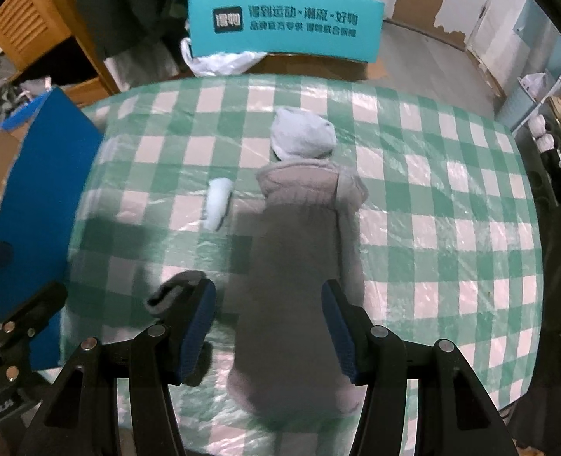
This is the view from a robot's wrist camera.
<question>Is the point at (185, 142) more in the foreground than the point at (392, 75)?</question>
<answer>yes</answer>
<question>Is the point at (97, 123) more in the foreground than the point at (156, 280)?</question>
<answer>no</answer>
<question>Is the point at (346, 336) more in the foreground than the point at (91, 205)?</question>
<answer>yes</answer>
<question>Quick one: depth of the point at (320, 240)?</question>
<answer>Measured from the camera, the point at (320, 240) is 6.8 inches away.</answer>
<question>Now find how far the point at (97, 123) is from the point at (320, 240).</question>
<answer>Straight-line distance, the point at (320, 240) to the point at (97, 123): 13.4 inches.</answer>
